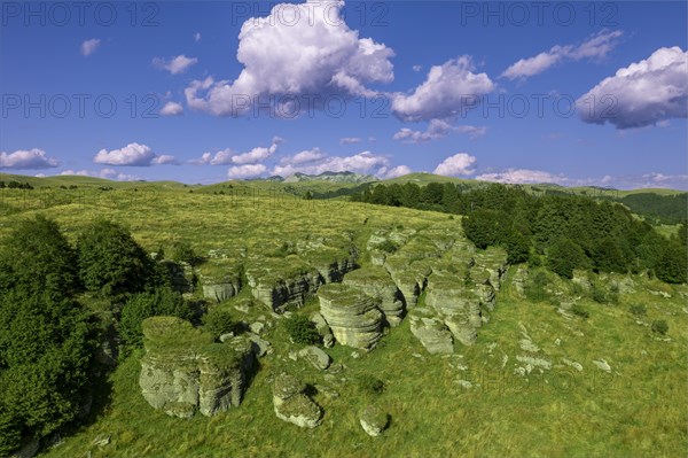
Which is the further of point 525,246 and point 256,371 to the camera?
point 525,246

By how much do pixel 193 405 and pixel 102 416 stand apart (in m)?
5.56

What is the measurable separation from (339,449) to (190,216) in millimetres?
59223

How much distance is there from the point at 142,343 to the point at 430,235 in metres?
47.9

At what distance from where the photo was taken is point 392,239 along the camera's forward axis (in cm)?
5984

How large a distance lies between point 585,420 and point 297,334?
2433 cm

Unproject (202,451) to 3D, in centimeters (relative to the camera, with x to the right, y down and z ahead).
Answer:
(-891, 1399, 2167)

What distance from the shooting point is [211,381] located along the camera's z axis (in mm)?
23984

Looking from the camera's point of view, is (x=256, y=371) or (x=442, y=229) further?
(x=442, y=229)

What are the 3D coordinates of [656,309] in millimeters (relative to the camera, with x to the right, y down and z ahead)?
(45849, 11778, 50562)

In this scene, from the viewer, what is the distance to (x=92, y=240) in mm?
30703

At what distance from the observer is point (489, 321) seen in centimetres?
3994

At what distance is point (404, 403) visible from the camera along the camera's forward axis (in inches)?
1093

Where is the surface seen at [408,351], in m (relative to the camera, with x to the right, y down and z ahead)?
(6.36, 12.04, 33.81)

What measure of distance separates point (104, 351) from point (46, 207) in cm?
6042

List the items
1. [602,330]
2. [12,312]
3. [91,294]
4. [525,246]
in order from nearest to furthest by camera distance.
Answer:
1. [12,312]
2. [91,294]
3. [602,330]
4. [525,246]

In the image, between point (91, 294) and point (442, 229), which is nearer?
point (91, 294)

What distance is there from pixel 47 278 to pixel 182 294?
1179cm

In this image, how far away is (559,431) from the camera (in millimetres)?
26141

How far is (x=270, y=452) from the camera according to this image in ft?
72.6

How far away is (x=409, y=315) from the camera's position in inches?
1497

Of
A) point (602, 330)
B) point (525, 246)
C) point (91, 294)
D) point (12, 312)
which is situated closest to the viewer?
point (12, 312)

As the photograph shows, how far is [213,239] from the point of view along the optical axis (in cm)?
5316
